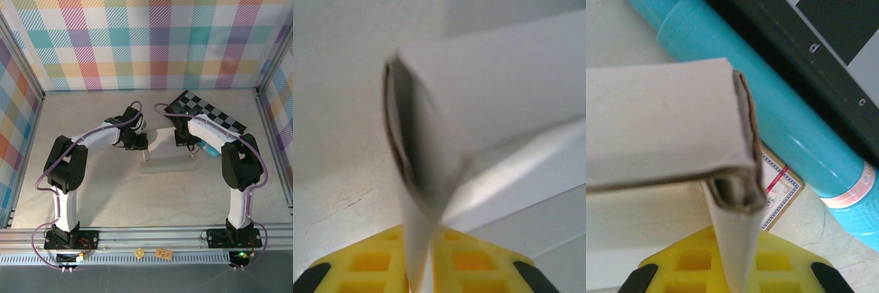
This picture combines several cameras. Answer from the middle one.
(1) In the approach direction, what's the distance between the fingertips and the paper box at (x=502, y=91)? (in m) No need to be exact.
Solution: About 0.08 m along the axis.
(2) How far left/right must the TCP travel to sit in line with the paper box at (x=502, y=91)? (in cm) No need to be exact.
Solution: I'd say 5 cm to the right.
